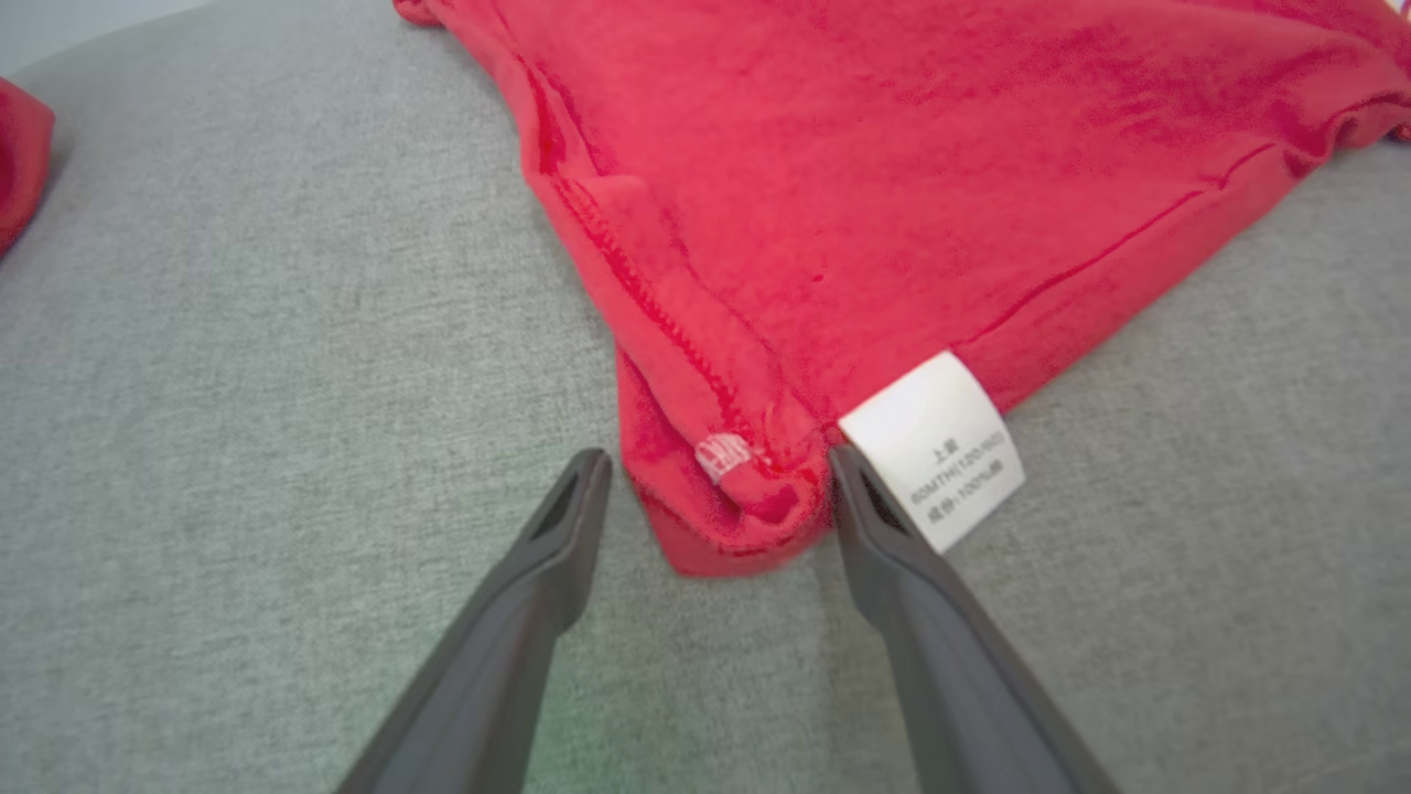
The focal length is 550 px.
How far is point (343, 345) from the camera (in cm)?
11.5
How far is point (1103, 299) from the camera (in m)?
0.11
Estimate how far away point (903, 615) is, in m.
0.07
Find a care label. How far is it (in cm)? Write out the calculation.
Position in the image: (937, 447)
Opposite edges: (894, 382), (985, 519)
Span in the image = √((985 − 894)² + (519 − 382)²) = 164 px
True span ≈ 2.9 cm
Distance = focal length × true span / span in the image = 550 × 2.9 / 164 = 9.7 cm
